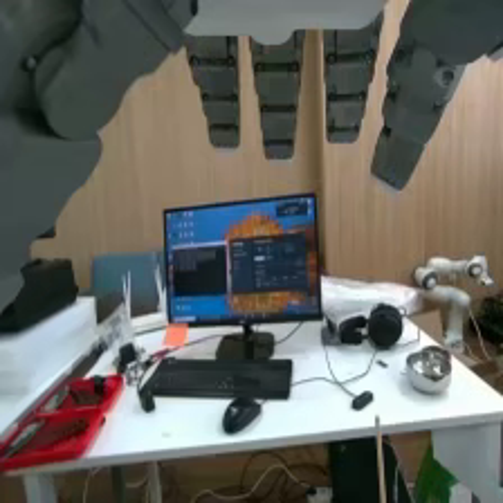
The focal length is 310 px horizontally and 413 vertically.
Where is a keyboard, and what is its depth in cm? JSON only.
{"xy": [270, 380], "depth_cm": 88.1}
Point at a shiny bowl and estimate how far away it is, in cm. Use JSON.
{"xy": [427, 369], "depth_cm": 80.0}
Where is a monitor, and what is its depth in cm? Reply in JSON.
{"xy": [248, 263], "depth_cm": 106.0}
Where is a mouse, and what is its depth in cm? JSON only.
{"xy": [241, 412], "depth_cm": 74.5}
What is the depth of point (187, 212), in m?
1.089
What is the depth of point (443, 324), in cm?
258.8
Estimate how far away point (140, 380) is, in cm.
97.7
